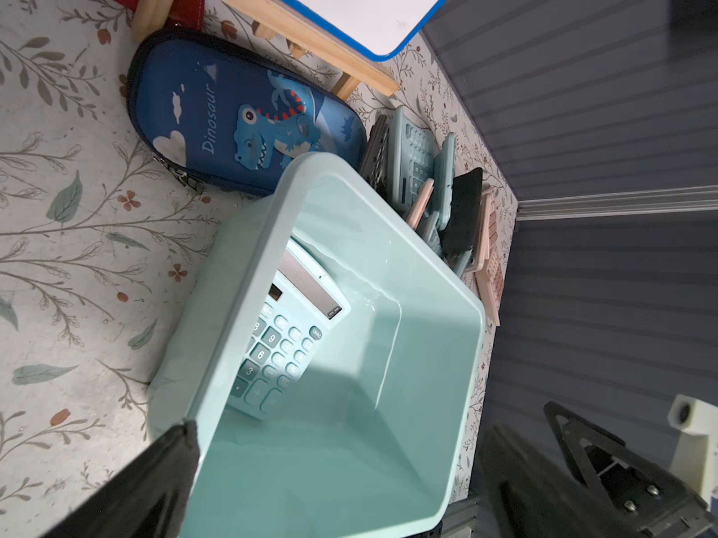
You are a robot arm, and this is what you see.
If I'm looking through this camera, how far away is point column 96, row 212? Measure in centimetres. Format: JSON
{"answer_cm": 20.2}
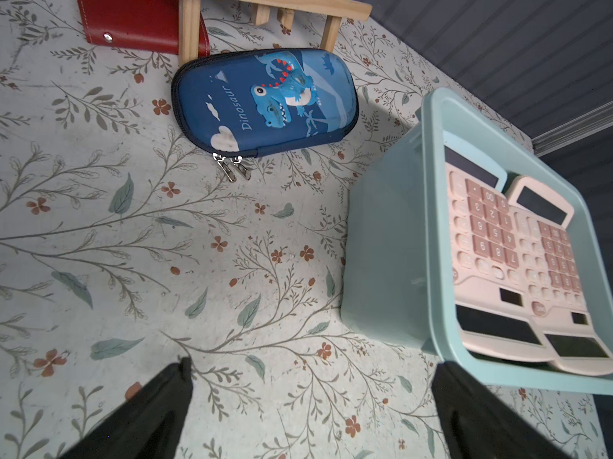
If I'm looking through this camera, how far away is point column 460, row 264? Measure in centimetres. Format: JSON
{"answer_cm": 19.5}
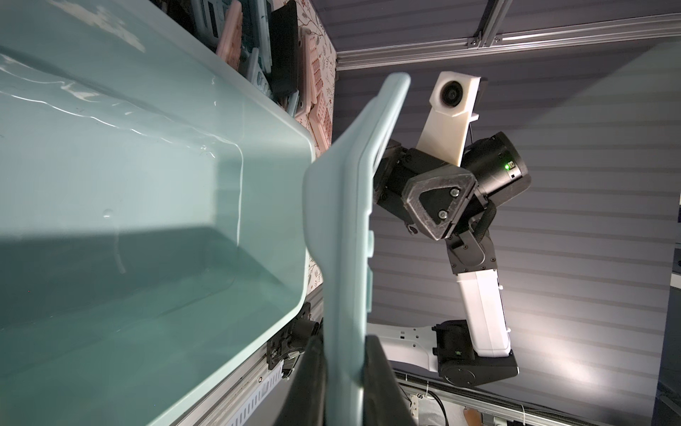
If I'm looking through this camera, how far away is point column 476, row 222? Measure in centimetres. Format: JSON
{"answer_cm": 30.1}
